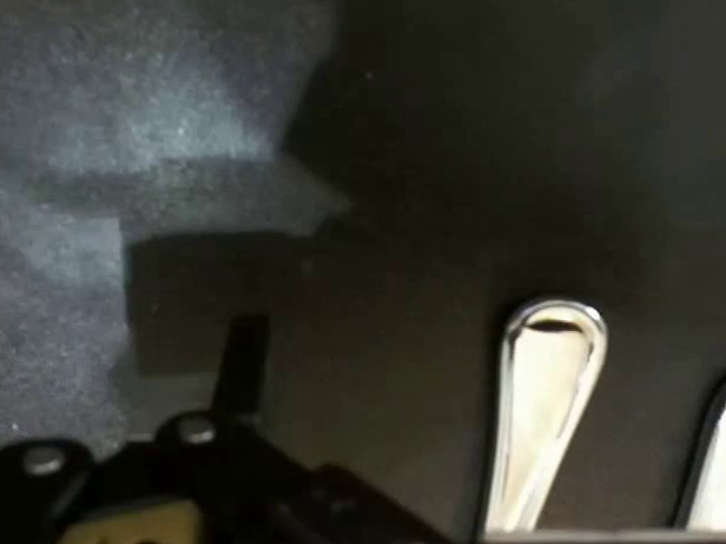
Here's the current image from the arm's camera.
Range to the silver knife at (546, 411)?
19.2cm.
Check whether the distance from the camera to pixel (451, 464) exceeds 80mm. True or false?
True.
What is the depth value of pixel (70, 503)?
10.0cm.
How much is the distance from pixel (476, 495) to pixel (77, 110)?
11.9cm.
